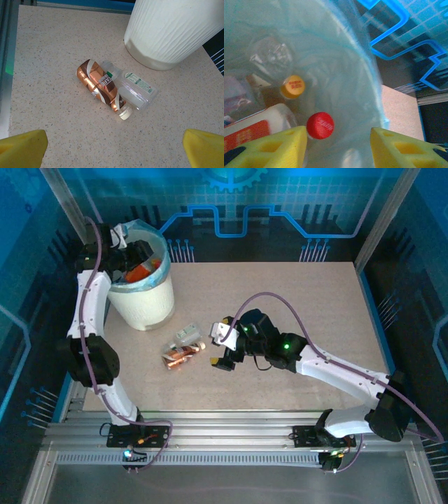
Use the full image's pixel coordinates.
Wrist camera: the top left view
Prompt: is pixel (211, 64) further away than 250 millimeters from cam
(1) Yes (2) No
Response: (1) Yes

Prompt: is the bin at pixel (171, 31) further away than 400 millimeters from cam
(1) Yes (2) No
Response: (2) No

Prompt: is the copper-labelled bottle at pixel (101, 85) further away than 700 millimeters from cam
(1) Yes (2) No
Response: (2) No

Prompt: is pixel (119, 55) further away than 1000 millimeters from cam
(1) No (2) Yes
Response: (1) No

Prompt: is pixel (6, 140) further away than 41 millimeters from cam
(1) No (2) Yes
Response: (2) Yes

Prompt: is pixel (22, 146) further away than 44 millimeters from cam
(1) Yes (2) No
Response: (1) Yes

